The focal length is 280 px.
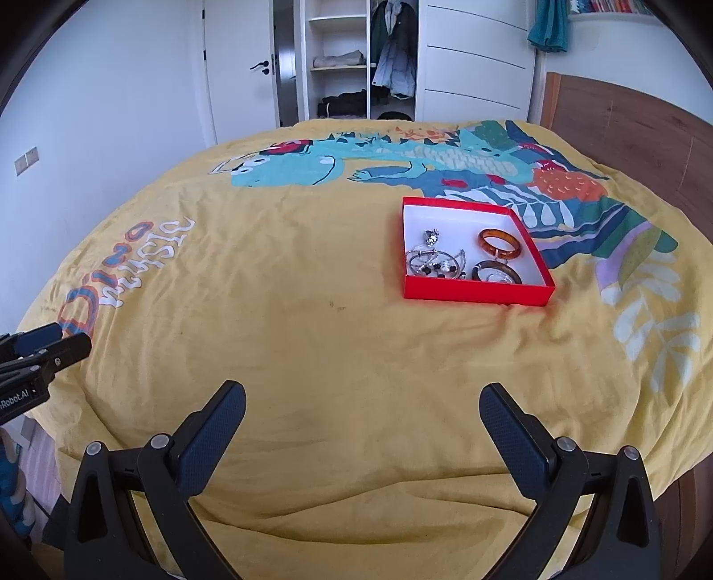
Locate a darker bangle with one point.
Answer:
[497, 272]

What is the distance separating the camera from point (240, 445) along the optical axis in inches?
8.02

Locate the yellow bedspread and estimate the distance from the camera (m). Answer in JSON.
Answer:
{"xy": [311, 348], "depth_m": 0.281}

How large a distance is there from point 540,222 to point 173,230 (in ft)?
2.524

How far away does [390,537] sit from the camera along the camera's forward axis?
15.2 centimetres

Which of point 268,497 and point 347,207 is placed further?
point 347,207

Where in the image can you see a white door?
(243,67)

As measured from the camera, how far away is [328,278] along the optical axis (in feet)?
1.173

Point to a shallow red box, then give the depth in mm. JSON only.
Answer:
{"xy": [474, 292], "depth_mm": 316}

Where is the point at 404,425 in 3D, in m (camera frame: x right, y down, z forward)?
(0.036, 0.106, 0.223)

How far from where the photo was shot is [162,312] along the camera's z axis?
30.8 centimetres

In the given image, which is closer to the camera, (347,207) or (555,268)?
(555,268)

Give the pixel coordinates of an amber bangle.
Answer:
(498, 242)

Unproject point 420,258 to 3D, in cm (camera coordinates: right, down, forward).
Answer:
(8.3, -6.5, 38.3)

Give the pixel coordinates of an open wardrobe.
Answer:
(356, 58)

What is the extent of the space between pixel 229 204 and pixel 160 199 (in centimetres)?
32.3

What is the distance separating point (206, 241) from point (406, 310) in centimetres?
38.1

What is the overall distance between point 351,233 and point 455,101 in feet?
4.873

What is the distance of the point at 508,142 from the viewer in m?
0.818

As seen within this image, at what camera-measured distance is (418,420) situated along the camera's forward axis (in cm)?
22.5

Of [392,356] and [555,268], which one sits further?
[555,268]

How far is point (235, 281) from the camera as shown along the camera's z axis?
35.4 cm

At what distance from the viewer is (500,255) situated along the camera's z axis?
0.382m
